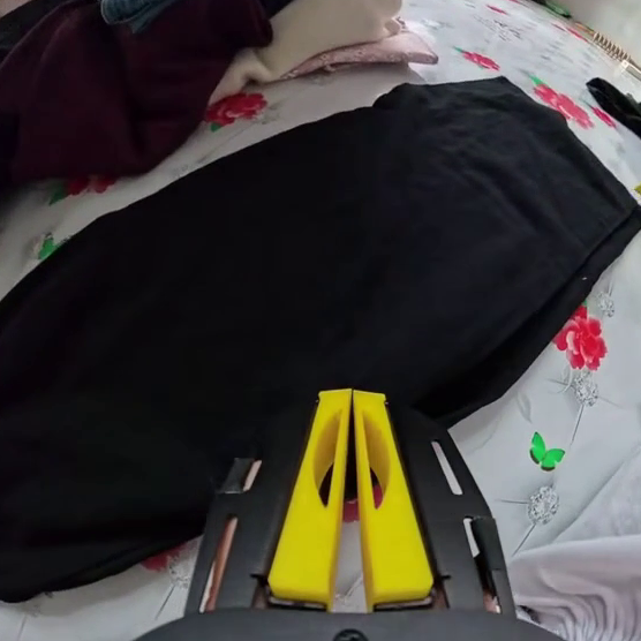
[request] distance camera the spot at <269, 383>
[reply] I'd say 0.331 m.
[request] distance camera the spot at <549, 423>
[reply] I'd say 0.310 m.
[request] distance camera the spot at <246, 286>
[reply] I'd say 0.372 m.
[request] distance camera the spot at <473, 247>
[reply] I'd say 0.388 m.
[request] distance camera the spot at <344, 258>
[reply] I'd say 0.384 m.
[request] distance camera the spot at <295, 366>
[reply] I'd say 0.338 m.
